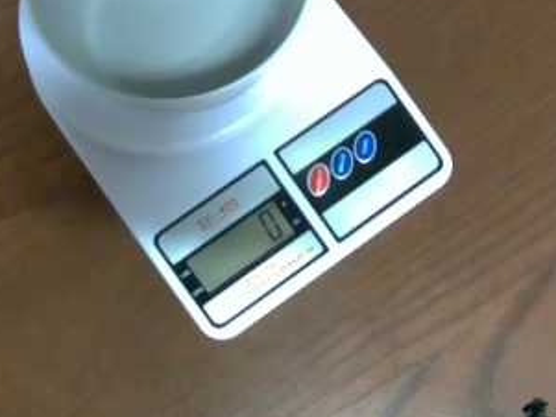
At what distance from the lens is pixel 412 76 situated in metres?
0.331

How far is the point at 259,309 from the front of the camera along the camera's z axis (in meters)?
0.290

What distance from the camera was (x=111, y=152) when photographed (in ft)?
0.959

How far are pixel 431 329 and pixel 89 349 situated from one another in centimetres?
17.4

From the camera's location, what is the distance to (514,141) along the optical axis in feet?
1.065

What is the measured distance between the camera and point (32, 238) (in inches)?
12.17

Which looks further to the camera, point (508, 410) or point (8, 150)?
point (8, 150)

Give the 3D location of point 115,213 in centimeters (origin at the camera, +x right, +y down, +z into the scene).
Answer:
(-8.6, 0.3, 31.3)

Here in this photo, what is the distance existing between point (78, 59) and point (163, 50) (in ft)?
0.129

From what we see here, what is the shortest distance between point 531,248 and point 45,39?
252 mm

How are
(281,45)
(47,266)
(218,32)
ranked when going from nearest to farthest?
(281,45) → (218,32) → (47,266)

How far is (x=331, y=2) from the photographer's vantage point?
314 millimetres

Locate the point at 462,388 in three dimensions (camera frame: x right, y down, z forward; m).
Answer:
(0.092, 0.090, 0.299)

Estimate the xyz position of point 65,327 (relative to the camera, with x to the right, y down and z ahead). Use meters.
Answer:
(-0.109, 0.061, 0.301)

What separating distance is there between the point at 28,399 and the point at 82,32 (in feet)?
0.599

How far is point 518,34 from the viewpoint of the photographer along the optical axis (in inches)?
13.27

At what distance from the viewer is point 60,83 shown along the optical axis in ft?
0.871

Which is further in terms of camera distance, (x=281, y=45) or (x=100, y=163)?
(x=100, y=163)

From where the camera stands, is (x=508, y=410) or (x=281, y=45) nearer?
(x=281, y=45)

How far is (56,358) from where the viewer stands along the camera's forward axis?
11.71 inches

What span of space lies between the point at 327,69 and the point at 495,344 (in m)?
0.163

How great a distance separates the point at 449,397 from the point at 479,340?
33 millimetres

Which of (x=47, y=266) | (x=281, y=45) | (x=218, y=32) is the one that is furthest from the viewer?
(x=47, y=266)
